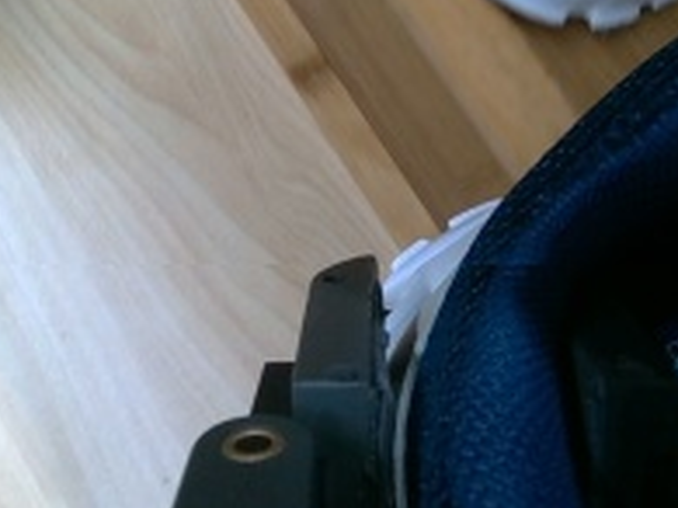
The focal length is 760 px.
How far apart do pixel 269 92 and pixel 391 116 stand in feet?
0.205

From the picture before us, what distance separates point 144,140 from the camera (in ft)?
1.244

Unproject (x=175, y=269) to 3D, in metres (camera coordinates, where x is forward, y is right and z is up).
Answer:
(0.367, -0.077, -0.008)

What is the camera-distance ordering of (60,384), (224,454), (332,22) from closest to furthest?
(224,454)
(60,384)
(332,22)

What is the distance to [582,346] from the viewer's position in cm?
8.1

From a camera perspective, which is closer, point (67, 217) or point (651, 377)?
point (651, 377)

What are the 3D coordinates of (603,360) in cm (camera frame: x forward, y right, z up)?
(7.7, 2.8, -1.1)

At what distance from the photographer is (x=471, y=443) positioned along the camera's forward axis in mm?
73

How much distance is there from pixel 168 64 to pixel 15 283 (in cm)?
13.0

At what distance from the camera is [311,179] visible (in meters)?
0.374

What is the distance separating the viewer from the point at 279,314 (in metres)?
0.362

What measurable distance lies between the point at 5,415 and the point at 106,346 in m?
0.054

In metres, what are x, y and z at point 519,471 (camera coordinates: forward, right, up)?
(0.070, 0.017, -0.021)

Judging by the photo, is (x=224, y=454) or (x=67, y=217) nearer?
(x=224, y=454)

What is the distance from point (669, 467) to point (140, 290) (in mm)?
322

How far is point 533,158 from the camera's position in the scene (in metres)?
0.172

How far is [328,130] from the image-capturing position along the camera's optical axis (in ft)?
1.232

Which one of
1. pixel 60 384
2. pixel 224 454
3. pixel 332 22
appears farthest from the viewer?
pixel 332 22

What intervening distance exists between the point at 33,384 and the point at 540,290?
0.325 metres

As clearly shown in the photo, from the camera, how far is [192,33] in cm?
39.0

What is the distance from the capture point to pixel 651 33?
7.13 inches

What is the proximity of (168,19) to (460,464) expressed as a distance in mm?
362

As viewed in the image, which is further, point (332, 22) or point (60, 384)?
point (332, 22)
